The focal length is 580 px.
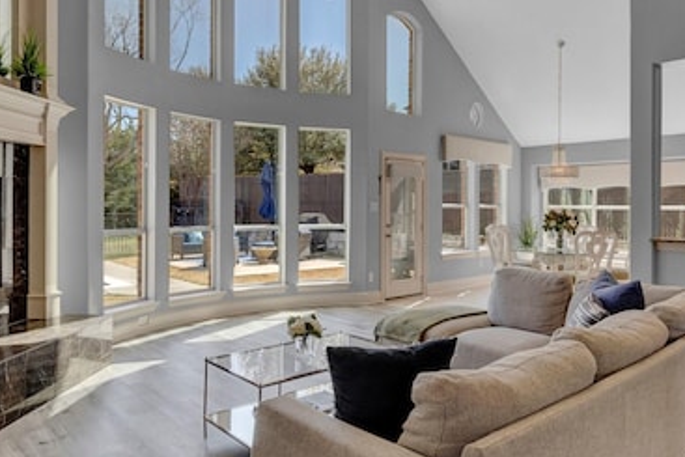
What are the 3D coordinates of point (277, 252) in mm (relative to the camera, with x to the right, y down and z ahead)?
(-800, 294, 7148)

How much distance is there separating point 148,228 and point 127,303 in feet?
2.51

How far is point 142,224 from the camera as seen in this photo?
5.89 meters

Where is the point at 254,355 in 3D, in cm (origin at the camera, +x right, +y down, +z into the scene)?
(-54, 78, 360)

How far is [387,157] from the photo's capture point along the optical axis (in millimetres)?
7789

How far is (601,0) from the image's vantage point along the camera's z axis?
6.90 meters

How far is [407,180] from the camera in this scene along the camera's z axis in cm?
810

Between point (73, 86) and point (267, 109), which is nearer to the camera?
point (73, 86)

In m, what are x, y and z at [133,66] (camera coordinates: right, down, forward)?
(-2.02, -1.57, 5.59)

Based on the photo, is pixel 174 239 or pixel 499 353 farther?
pixel 174 239

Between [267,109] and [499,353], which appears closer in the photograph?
[499,353]

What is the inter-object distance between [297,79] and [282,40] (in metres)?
0.52

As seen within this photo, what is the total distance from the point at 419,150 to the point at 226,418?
225 inches

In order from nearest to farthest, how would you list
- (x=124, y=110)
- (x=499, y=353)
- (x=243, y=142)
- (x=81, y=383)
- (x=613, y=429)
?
1. (x=613, y=429)
2. (x=499, y=353)
3. (x=81, y=383)
4. (x=124, y=110)
5. (x=243, y=142)

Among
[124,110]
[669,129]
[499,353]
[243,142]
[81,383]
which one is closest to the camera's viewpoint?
[499,353]

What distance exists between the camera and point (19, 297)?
4.57 m

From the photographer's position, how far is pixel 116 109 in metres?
5.59

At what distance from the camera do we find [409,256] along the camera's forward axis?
322 inches

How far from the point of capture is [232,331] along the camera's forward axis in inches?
230

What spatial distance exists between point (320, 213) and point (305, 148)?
852mm

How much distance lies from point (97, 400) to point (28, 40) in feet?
8.76

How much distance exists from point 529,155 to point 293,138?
5.23 metres

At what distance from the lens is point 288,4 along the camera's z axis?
7.08 m
